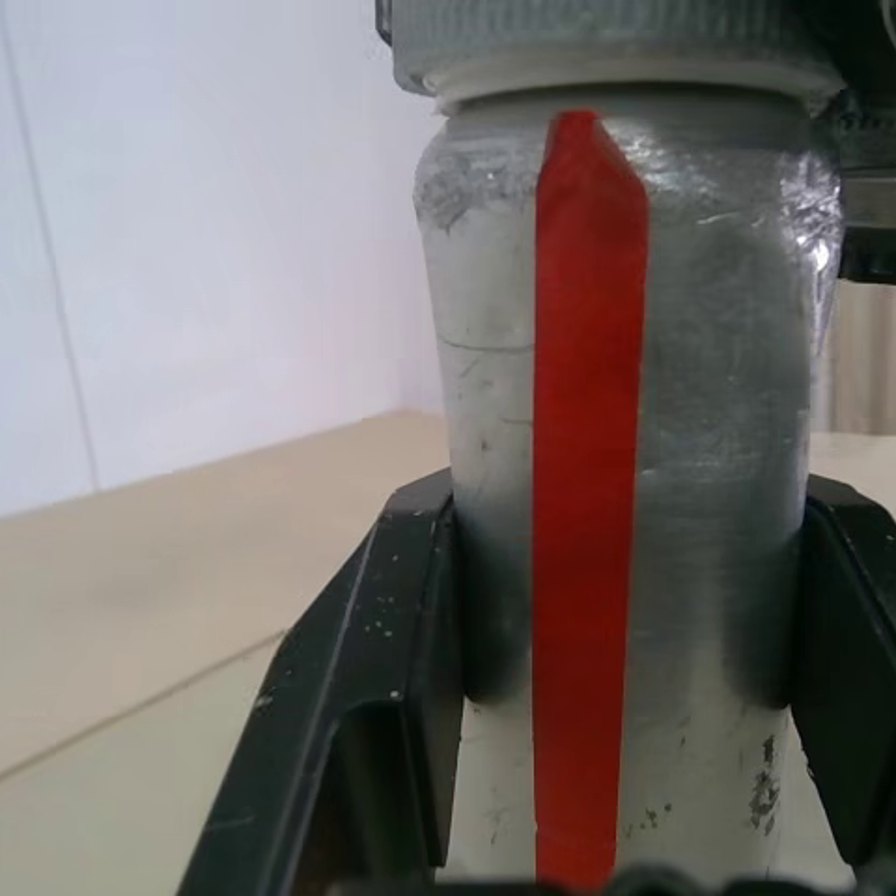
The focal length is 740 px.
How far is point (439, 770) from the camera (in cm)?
6.7
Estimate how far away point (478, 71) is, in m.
0.06
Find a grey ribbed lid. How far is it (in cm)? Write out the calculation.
Location: (456, 47)
Edges: (394, 50), (818, 50)
Span in pixels = 818 - 394 = 424 px
True span ≈ 3.6 cm
Distance = focal length × true span / span in pixels = 740 × 3.6 / 424 = 6.3 cm
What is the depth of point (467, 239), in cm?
6.6
